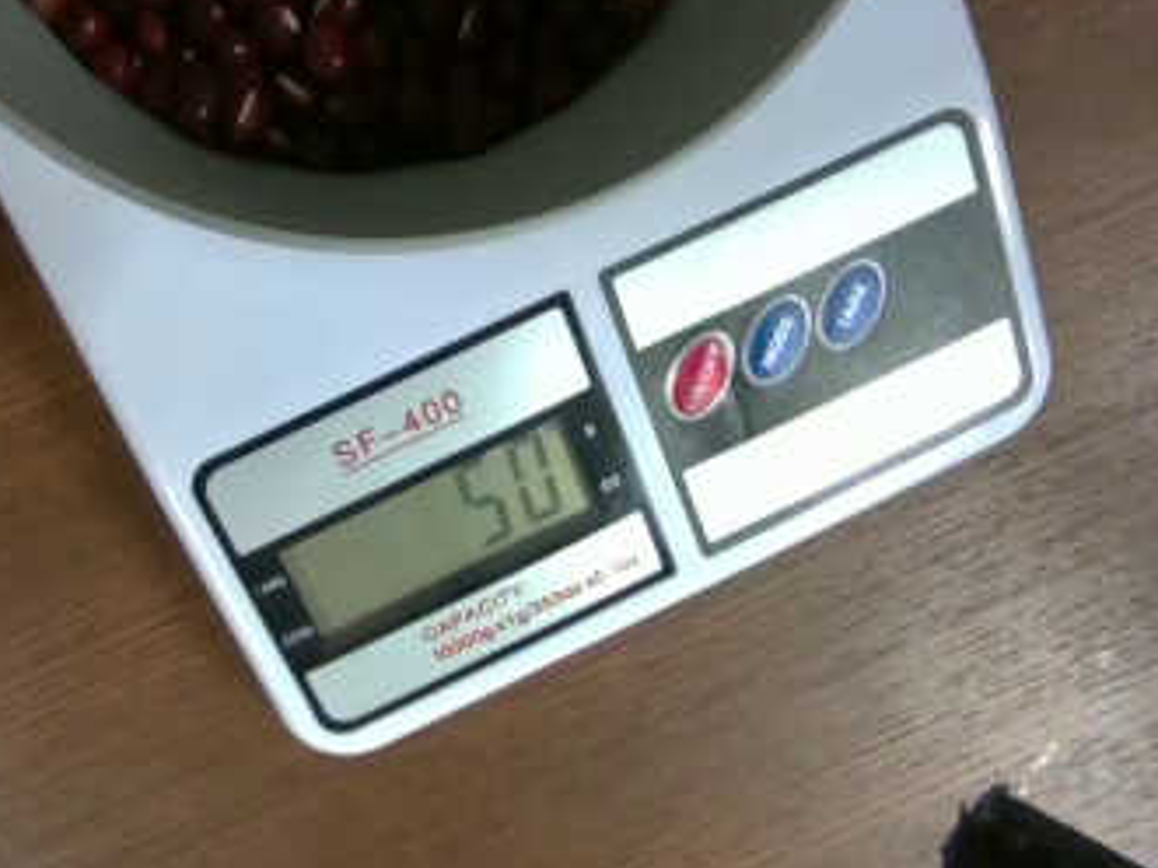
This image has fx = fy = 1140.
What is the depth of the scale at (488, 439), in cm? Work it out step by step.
Physical size: about 15.6 cm
Edges: (118, 426), (1019, 220)
Apparent size = sqrt((1019 - 118)^2 + (426 - 220)^2) = 924 px
Distance = focal length * physical size / apparent size = 1140 * 15.6 / 924 = 19.2 cm
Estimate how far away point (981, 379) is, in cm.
20.3
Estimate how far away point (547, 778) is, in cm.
22.5
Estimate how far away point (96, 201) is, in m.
0.171
